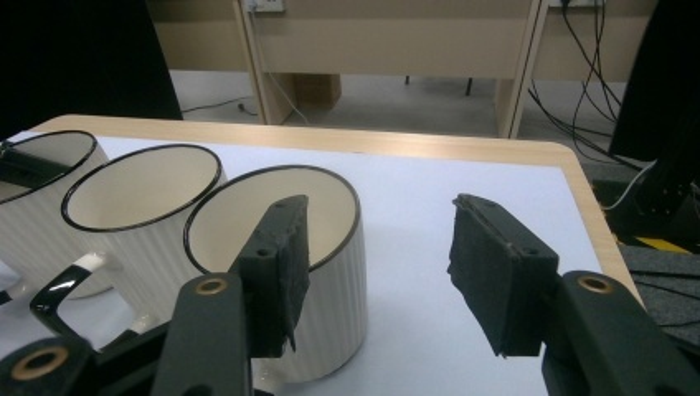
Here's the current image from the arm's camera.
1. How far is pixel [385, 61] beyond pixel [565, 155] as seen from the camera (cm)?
114.5 centimeters
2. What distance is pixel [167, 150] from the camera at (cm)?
24.0 centimeters
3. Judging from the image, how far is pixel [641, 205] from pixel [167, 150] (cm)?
150.1 centimeters
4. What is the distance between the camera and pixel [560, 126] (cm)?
178.4 centimeters
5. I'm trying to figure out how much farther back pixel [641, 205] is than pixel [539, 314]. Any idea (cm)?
115.3 centimeters
